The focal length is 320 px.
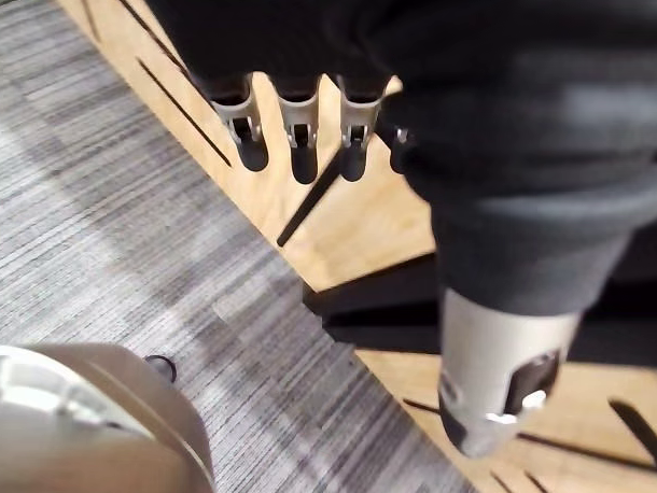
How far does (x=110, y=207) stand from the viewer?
2.832 ft

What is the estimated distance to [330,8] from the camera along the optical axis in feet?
0.196

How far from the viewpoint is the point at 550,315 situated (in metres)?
0.067

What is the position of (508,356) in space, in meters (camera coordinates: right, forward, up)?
(0.043, 0.075, -0.026)

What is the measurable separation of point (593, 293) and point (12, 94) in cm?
135.6

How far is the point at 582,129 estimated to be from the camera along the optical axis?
4.5 centimetres

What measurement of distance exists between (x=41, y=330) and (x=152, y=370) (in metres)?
0.650

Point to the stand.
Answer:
(390, 306)

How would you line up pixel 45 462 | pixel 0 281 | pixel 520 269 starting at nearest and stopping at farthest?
pixel 520 269 → pixel 45 462 → pixel 0 281

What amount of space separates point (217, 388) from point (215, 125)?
0.565 m

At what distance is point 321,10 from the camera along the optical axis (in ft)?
0.203

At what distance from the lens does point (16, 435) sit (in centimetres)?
18.2

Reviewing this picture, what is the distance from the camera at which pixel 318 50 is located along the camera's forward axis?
7.5 cm

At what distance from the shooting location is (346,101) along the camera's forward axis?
14.2 centimetres

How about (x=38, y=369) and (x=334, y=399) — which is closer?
(x=38, y=369)

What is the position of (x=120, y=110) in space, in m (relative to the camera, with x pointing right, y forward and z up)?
(-0.628, 1.020, 0.411)

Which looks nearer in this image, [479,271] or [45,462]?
[479,271]

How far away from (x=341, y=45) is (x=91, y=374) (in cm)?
23.5
